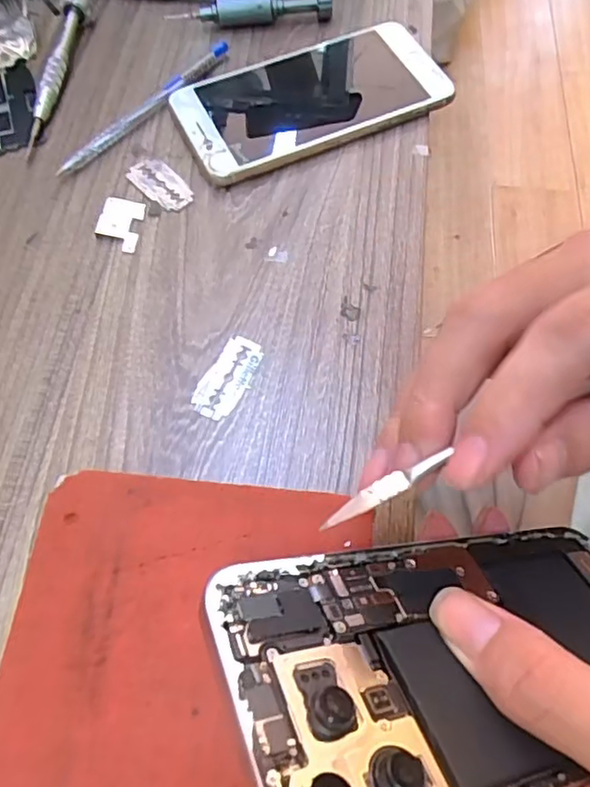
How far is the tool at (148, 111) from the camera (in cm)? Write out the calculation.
Edges: (59, 175), (228, 47)
Real span across the line of sight ≈ 12.5 cm
Span in the image = sqrt((228 - 59)^2 + (175 - 47)^2) = 212 px
Focal length ≈ 590 px
Distance = focal length * real span / span in the image = 590 * 12.5 / 212 = 34.8 cm
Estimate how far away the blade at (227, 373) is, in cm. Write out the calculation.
Edges: (253, 341), (201, 416)
Real span across the line of sight ≈ 4.2 cm
Span in the image = sqrt((253 - 201)^2 + (416 - 341)^2) = 91 px
Distance = focal length * real span / span in the image = 590 * 4.2 / 91 = 27.2 cm
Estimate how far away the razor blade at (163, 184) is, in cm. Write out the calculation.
Edges: (137, 163), (185, 207)
Real span across the line of sight ≈ 3.6 cm
Span in the image = sqrt((185 - 137)^2 + (207 - 163)^2) = 65 px
Distance = focal length * real span / span in the image = 590 * 3.6 / 65 = 32.7 cm
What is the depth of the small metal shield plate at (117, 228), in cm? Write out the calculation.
Edges: (136, 202), (123, 252)
Real span across the line of sight ≈ 2.8 cm
Span in the image = sqrt((136 - 123)^2 + (252 - 202)^2) = 52 px
Distance = focal length * real span / span in the image = 590 * 2.8 / 52 = 31.8 cm
